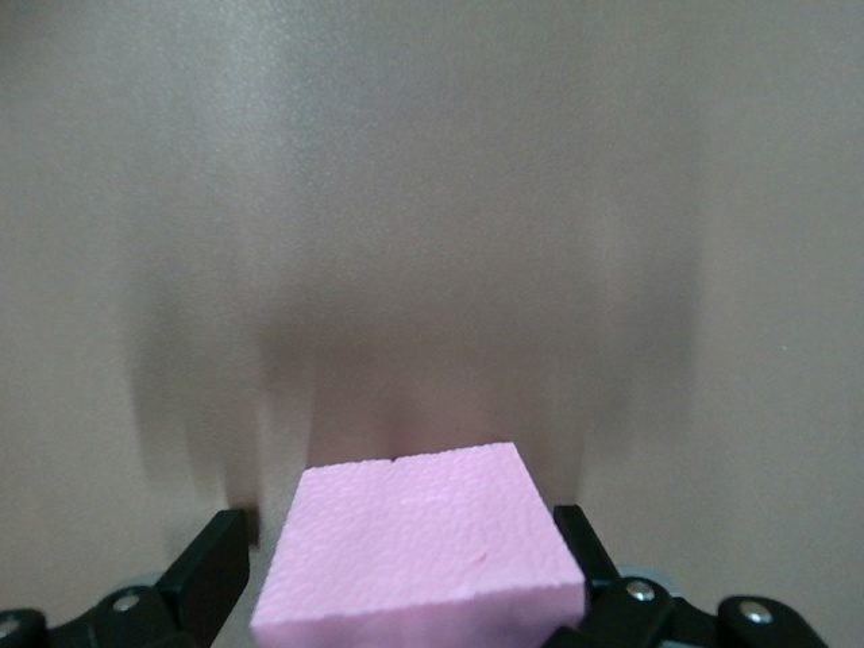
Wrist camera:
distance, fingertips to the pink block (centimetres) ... 5.8
